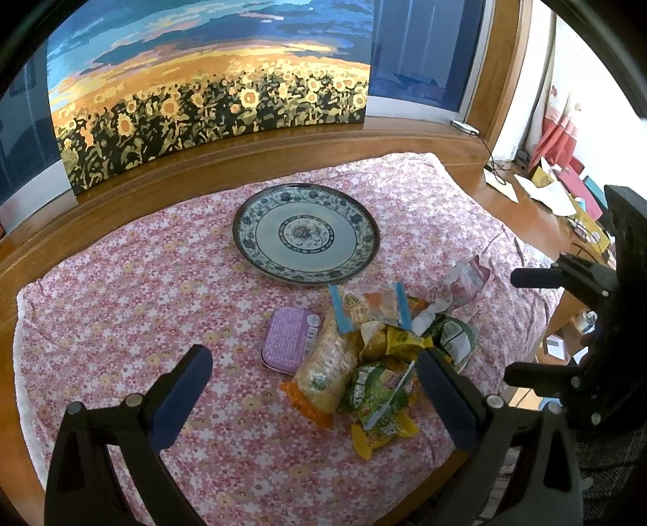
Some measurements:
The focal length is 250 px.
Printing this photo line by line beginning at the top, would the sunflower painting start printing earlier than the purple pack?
yes
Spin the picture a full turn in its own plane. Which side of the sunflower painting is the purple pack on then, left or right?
right
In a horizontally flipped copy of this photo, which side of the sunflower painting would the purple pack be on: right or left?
left
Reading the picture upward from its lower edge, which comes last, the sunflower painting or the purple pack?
the sunflower painting
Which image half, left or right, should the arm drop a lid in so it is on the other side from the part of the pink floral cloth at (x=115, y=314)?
right
